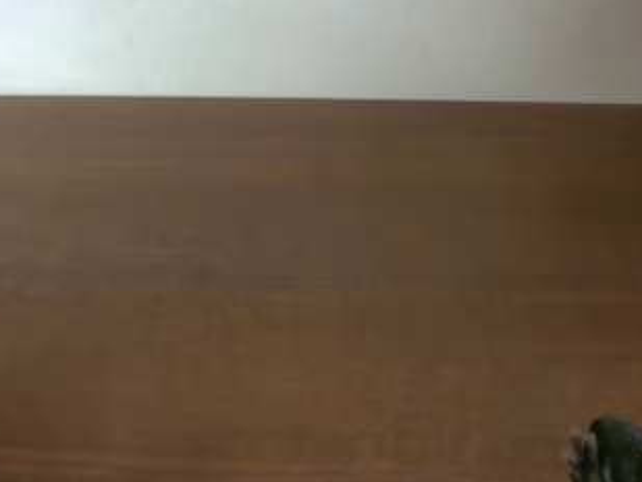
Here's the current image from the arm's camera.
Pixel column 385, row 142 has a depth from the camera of 0.564m.
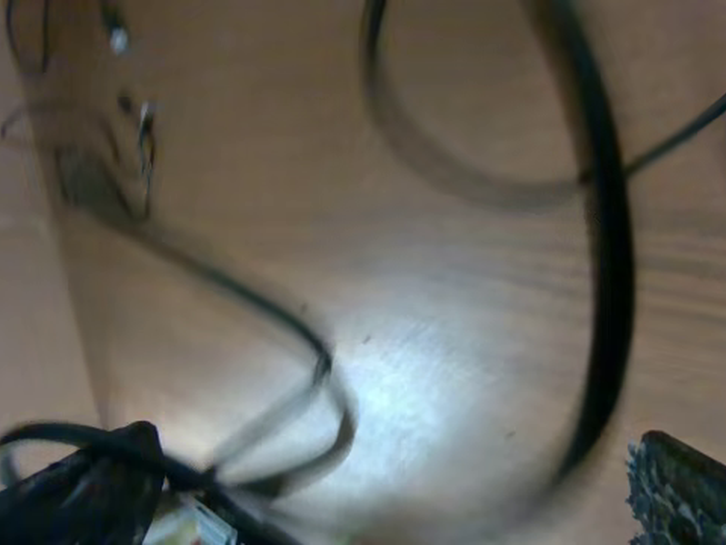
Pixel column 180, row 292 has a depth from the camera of 0.552m.
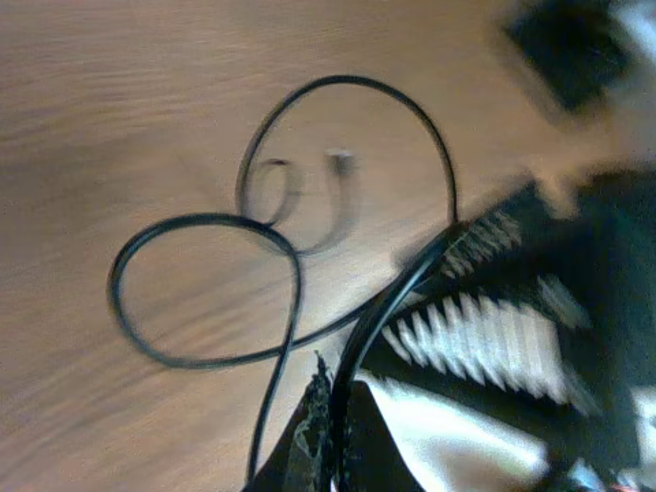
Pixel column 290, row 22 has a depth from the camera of 0.390m.
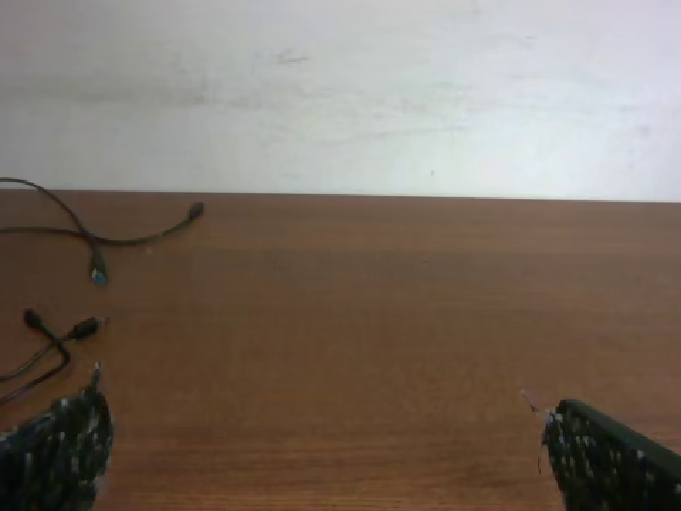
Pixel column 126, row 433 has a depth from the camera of 0.289m.
